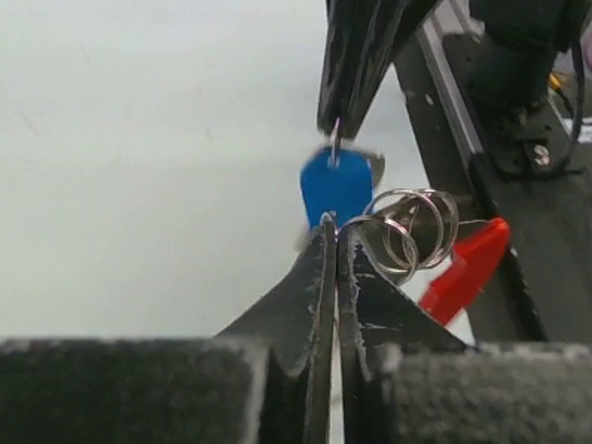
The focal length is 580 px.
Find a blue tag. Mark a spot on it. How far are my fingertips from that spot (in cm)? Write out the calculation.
Where the fingertips would meet: at (335, 235), depth ≈ 14.9 cm
Blue tag: at (335, 184), depth ≈ 17.5 cm
Ahead = object depth − fingertip depth = 17.5 − 14.9 = 2.6 cm
Right of the fingertips ≈ 0.0 cm
Down from the fingertips ≈ -1.2 cm
Distance = √(ahead² + right² + down²) = √(2.6² + 0.0² + (-1.2)²) = 2.9 cm
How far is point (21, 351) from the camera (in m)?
0.034
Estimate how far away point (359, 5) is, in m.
0.151
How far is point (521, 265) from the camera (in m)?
0.378
